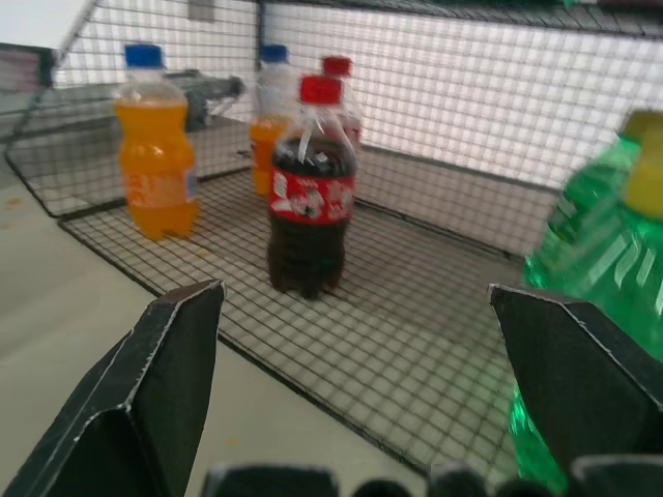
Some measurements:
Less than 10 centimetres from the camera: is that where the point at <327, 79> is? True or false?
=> false
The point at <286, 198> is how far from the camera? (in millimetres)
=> 275 millimetres
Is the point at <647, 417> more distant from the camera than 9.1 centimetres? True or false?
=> false
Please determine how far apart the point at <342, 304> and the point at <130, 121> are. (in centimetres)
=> 22 centimetres
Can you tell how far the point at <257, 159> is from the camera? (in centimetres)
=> 44 centimetres
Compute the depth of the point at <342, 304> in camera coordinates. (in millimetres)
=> 313 millimetres
